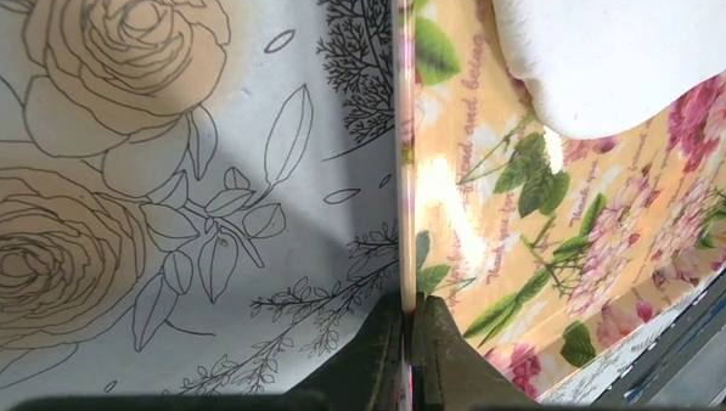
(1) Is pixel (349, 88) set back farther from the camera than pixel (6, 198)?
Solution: Yes
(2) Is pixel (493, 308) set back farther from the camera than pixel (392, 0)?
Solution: Yes
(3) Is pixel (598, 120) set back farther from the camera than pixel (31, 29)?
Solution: Yes
